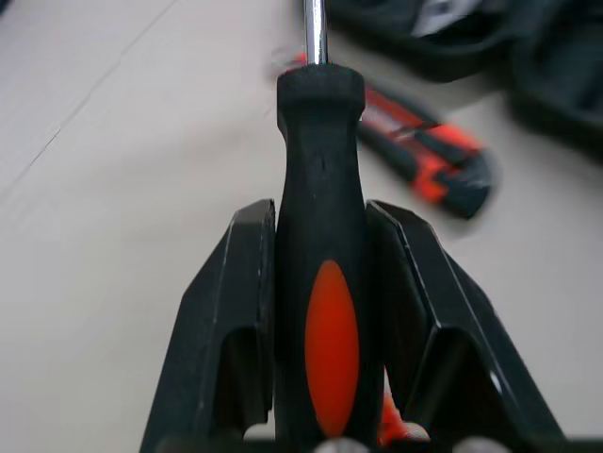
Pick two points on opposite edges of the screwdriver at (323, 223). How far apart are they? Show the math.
True size ≈ 2.0 cm
Edges: (278, 223), (366, 223)
Size in pixels = 366 - 278 = 88 px
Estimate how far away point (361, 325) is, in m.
0.070
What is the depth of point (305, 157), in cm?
8.4
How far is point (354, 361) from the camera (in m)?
0.068
